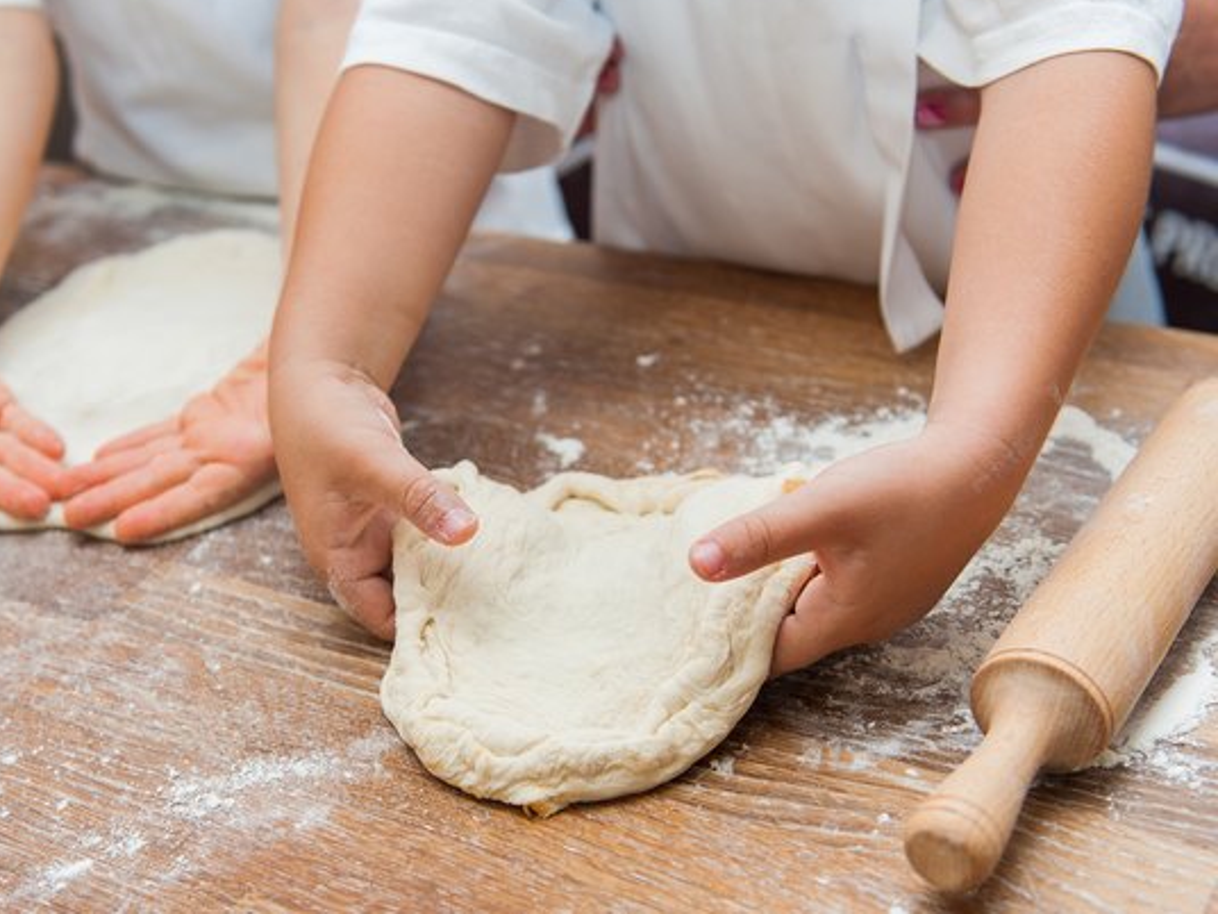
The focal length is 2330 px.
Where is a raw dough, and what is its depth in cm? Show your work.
Pixel: (580, 635)
Opposite edges: (385, 708), (807, 558)
Size in pixels = √((807 − 385)² + (708 − 558)²) = 448 px
Real size ≈ 17.0 cm
Depth = focal length × real size / size in pixels = 2330 × 17.0 / 448 = 88.4 cm
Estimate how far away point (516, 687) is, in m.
0.88
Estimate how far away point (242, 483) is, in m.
1.03
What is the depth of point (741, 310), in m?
1.15
